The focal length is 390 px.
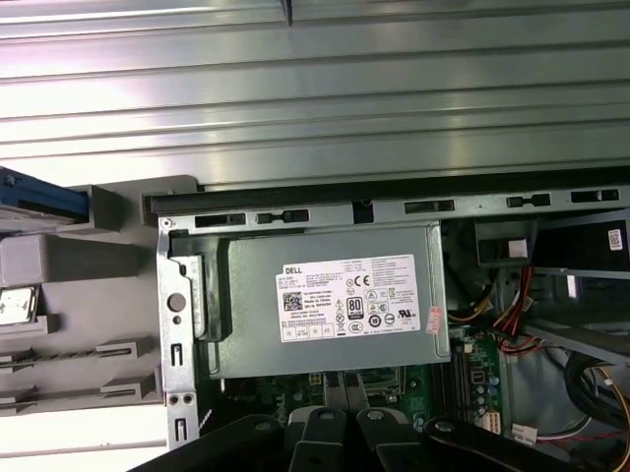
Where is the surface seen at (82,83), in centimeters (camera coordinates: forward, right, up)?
(38.0, -23.0, 15.6)

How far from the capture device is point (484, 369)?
0.351 m

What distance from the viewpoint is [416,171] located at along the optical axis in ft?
1.246

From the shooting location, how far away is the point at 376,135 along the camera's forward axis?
0.381 meters

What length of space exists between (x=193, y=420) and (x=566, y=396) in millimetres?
353

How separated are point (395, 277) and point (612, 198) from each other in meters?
0.127

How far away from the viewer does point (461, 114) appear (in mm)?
383

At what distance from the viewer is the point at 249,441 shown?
97 mm

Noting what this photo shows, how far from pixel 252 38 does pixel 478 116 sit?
238mm

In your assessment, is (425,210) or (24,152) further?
(24,152)

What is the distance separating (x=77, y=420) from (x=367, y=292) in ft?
1.075

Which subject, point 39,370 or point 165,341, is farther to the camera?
point 39,370

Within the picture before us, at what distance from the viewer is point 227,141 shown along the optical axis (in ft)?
1.244

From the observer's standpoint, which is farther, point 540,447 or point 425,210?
point 540,447

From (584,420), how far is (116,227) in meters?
0.476

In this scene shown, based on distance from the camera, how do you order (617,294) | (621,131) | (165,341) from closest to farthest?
1. (165,341)
2. (617,294)
3. (621,131)

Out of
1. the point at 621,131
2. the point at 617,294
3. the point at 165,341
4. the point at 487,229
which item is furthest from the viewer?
the point at 621,131

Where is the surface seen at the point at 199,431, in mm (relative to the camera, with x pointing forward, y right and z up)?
(197, -59, -97)

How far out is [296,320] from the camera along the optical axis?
0.215 metres

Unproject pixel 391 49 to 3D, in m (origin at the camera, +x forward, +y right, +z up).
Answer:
(0.385, 0.076, 0.191)

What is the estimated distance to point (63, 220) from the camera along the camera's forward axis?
31.3 centimetres

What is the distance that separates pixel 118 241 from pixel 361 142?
0.824 ft

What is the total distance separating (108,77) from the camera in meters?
0.381
